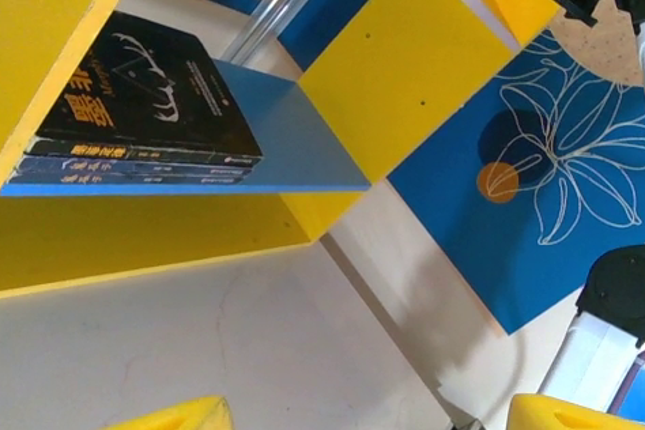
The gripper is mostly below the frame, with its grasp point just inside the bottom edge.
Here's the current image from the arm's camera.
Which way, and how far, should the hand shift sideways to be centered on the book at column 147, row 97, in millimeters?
Left by 167 mm.
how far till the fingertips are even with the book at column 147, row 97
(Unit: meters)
Approx. 0.336 m.
